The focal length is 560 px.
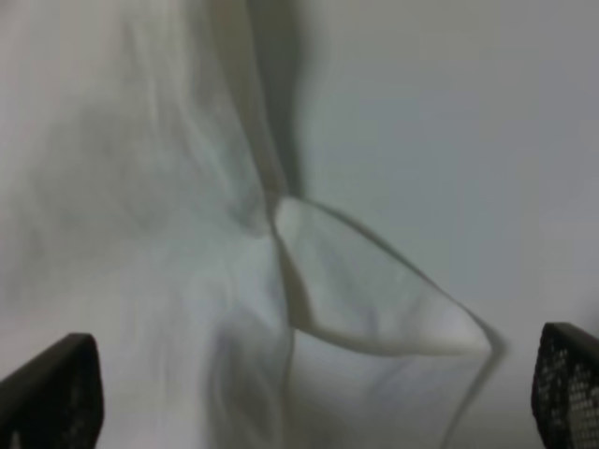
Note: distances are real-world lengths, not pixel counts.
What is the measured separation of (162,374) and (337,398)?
0.181 feet

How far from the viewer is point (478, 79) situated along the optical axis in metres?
0.178

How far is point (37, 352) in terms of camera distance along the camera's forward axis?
176 mm

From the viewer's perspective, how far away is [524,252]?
0.179 m

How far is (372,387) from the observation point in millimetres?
178

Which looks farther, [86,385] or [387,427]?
[387,427]

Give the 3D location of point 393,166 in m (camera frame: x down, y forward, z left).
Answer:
(-0.019, 0.178, -0.030)

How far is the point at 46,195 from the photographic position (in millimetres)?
176

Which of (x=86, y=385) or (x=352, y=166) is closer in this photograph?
(x=86, y=385)

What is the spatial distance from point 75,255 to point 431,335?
11.4 centimetres

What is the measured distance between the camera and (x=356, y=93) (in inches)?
7.00

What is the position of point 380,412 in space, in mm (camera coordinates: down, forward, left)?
(58, 178, -26)

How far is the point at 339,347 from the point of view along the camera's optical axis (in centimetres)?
17.8

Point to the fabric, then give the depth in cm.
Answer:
(141,235), 17.6 cm

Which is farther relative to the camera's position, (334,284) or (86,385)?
(334,284)

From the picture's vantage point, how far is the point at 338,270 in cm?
17.8

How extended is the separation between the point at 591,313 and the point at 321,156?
0.098m

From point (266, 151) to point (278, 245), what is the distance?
0.030 m
